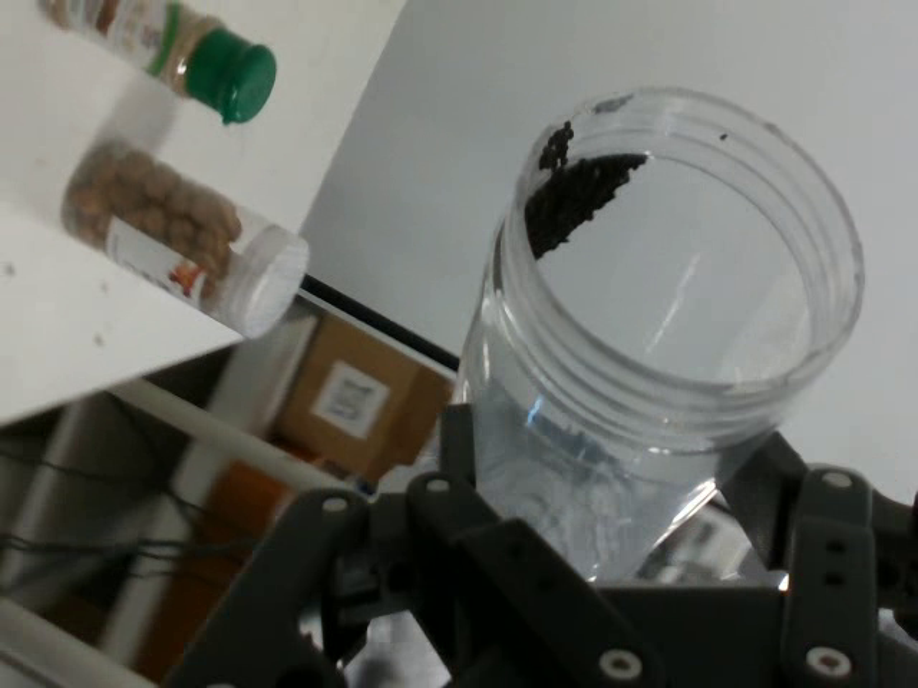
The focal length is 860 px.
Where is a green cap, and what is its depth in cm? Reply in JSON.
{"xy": [231, 75], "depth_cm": 36.8}
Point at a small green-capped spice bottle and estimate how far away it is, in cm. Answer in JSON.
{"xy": [187, 49], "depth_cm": 37.0}
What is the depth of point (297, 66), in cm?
64.9
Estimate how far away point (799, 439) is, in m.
1.038
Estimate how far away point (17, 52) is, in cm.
38.8
